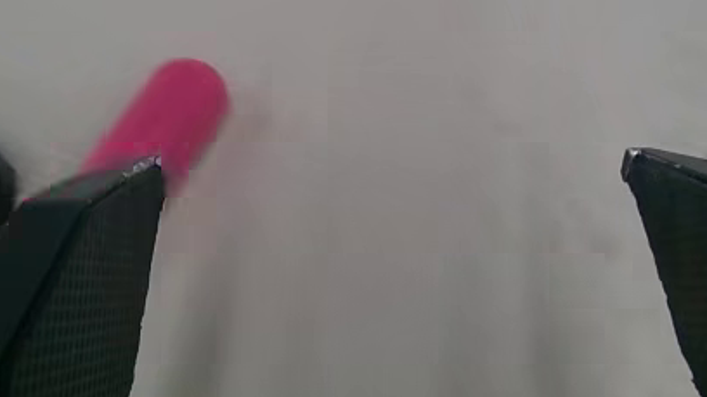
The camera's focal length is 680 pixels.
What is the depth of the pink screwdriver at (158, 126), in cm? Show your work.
True size ≈ 2.5 cm
Opposite edges: (128, 105), (201, 157)
Size in the image = √((201 - 128)² + (157 - 105)²) = 90 px
Depth = focal length × true size / size in the image = 680 × 2.5 / 90 = 18.9 cm
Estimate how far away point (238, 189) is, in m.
0.190
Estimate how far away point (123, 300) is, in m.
0.082
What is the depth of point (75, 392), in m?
0.067
